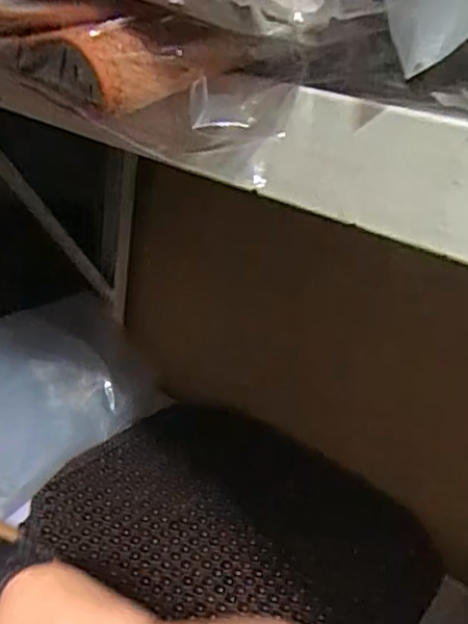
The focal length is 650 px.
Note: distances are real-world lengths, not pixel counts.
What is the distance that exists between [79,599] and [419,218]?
21.7cm

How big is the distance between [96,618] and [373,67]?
11.94 inches

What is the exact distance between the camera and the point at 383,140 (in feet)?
0.941

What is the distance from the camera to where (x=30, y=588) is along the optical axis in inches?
10.73

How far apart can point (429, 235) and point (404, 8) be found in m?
0.084

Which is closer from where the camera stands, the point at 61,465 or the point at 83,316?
the point at 61,465

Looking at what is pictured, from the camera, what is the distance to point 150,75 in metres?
0.287

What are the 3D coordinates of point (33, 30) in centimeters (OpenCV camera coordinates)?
(-9.9, -13.6, 32.8)

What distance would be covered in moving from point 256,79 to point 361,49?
61mm

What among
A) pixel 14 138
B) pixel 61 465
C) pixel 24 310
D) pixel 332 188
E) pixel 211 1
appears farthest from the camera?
pixel 14 138

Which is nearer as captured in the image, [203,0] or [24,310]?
[203,0]

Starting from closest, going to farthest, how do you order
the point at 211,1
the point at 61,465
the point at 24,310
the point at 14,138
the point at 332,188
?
the point at 211,1
the point at 332,188
the point at 61,465
the point at 24,310
the point at 14,138

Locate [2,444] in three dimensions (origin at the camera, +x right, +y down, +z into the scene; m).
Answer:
(-0.304, 0.173, 0.808)

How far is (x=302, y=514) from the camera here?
3.218ft

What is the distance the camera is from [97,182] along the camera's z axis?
3.496 ft

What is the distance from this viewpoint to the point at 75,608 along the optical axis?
26.1 centimetres

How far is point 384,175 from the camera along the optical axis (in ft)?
0.941

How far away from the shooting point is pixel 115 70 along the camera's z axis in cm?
28.3

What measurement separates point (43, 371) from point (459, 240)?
2.372ft

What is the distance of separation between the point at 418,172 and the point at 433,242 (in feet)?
0.095

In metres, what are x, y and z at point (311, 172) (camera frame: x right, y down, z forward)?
(0.034, -0.062, 0.307)

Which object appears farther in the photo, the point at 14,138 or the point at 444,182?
the point at 14,138

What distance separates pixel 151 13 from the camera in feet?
1.001
